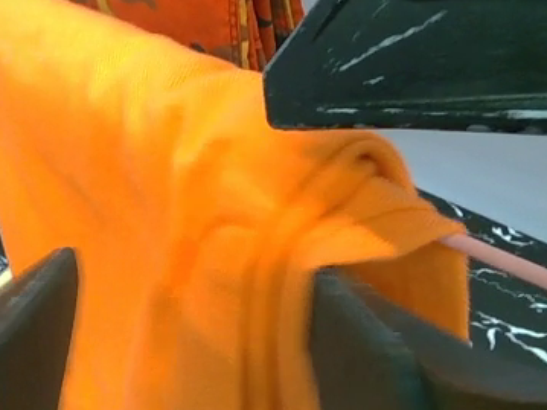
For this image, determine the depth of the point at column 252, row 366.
14.2cm

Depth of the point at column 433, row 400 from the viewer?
7.7cm

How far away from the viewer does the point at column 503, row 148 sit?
61.2cm

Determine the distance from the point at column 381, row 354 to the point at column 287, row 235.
4.2cm

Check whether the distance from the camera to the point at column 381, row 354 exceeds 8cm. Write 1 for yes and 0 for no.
1

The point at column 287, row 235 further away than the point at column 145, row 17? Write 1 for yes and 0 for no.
0

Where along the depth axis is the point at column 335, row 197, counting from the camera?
13.4cm

